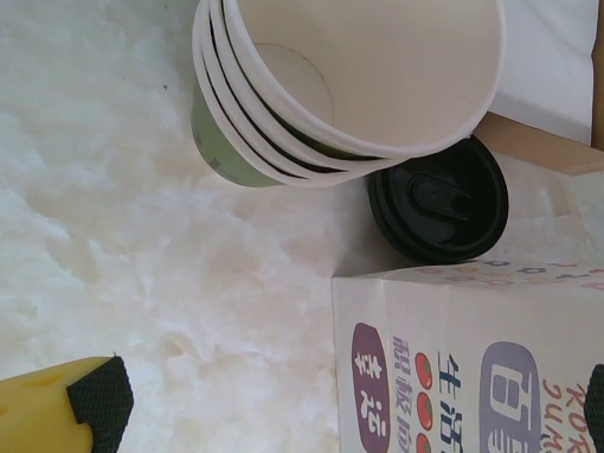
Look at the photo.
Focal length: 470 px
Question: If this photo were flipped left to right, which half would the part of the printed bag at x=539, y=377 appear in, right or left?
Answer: left

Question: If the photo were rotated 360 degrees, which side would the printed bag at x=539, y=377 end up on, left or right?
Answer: right

